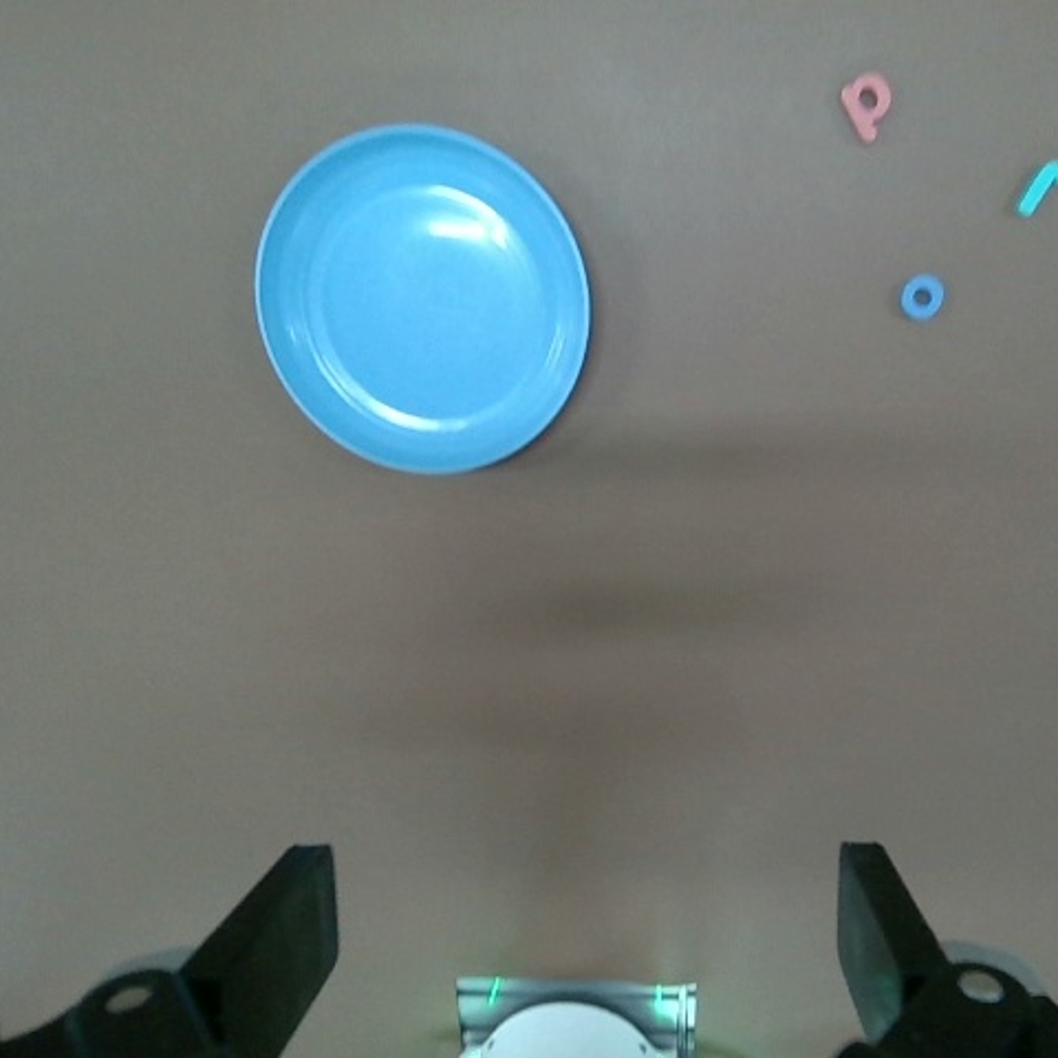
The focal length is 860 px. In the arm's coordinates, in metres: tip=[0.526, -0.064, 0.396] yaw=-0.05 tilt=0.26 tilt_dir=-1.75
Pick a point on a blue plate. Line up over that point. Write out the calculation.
Blue plate: at (419, 296)
Where the gripper would land: (647, 424)
Offset right in the image ≈ -0.137 m
Offset up in the image ≈ 0.082 m
Image right, in the arm's axes = (cos(yaw), sin(yaw)) = (cos(-0.05), sin(-0.05)) = (0.999, -0.050)
Image up, in the arm's axes = (-sin(yaw), cos(yaw)) = (0.050, 0.999)
Move = offset right * image right + offset up * image up = -0.137 * (0.999, -0.050) + 0.082 * (0.050, 0.999) = (-0.133, 0.089) m
Target = tip + move = (0.526, -0.064) + (-0.133, 0.089) = (0.393, 0.025) m
Distance to move = sqrt((-0.133)^2 + 0.089^2) = 0.160 m
Lined up before the move (within 0.02 m)? 0.160 >= 0.02, so no
